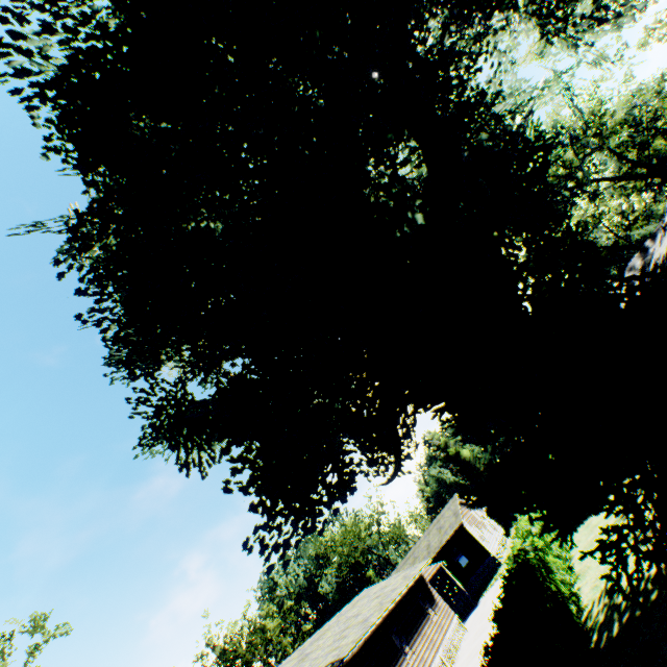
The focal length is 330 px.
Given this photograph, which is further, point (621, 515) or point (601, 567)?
point (621, 515)

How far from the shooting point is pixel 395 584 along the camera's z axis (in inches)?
942

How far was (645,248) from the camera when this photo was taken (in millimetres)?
26344

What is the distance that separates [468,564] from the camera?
31922mm

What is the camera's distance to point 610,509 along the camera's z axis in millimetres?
8117

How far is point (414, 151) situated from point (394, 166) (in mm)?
1336

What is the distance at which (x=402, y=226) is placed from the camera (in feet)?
43.6

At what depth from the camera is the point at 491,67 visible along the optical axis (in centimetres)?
1255

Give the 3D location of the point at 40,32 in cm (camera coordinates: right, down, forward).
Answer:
(-877, -899, 997)

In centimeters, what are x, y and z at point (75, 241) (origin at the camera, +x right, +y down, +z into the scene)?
(-1004, -359, 1298)

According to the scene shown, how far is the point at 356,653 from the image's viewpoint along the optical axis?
1691 centimetres

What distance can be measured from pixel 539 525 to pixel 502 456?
36.0 feet

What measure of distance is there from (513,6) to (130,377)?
83.8 feet

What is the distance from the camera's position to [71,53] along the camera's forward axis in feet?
33.4

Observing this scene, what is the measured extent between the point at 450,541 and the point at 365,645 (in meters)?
18.9

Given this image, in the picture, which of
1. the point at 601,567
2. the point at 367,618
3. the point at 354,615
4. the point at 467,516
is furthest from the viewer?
the point at 467,516

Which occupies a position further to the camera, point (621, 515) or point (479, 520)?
point (479, 520)

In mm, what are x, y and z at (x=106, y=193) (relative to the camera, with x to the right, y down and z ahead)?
(-7949, -4916, 11695)

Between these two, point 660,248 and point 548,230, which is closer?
point 660,248

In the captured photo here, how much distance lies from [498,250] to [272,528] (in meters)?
13.2

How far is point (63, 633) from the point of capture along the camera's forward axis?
20062mm

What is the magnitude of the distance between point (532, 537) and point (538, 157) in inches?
725

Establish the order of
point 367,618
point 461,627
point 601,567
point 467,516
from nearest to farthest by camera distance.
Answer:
1. point 601,567
2. point 367,618
3. point 461,627
4. point 467,516
